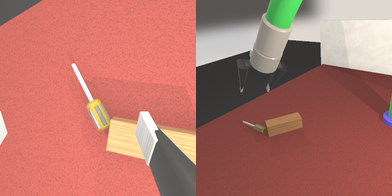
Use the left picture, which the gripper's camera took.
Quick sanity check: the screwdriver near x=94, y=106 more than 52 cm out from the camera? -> No.
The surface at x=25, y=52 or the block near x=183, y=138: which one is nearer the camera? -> The block near x=183, y=138.
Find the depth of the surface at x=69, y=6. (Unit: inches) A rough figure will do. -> 10 in.
